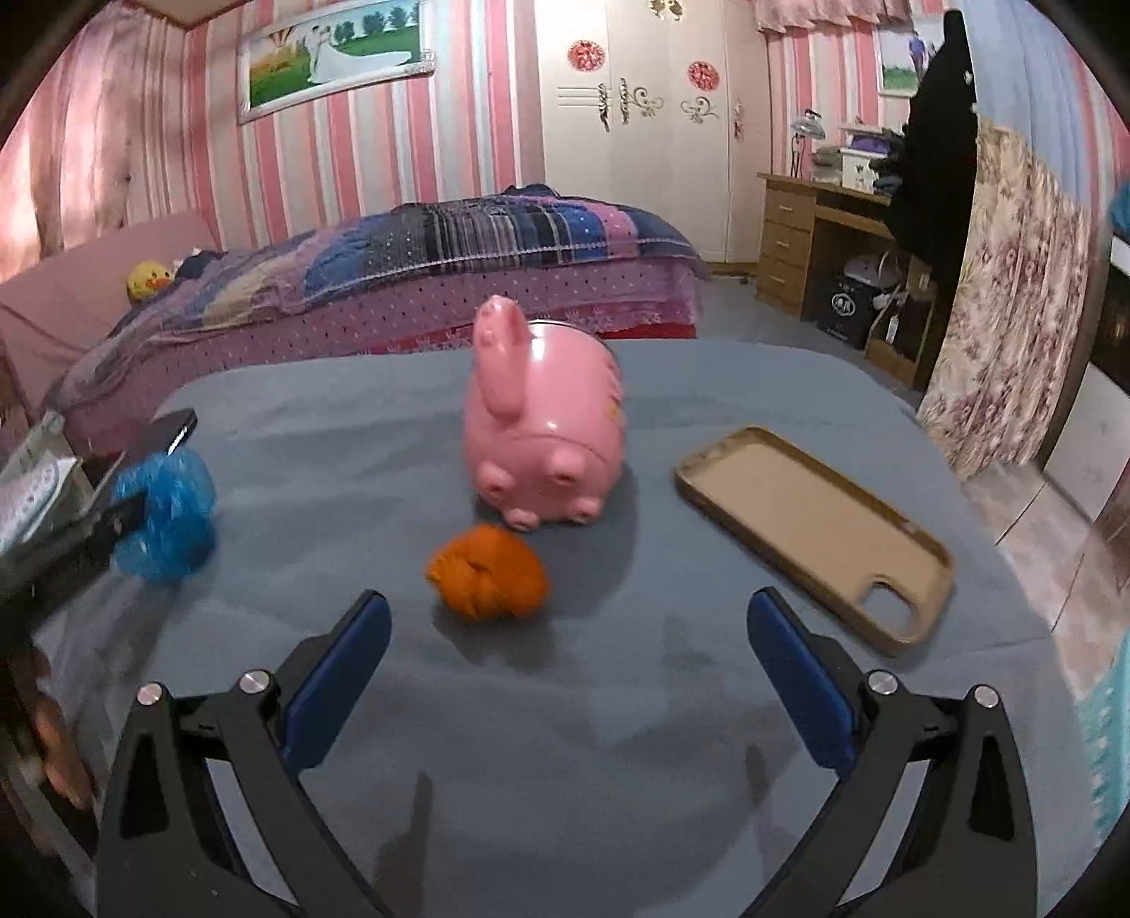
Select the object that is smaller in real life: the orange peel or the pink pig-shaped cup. orange peel
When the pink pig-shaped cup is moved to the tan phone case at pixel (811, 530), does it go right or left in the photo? right
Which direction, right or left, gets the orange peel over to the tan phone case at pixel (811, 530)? right
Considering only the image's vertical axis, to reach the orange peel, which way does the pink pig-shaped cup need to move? down
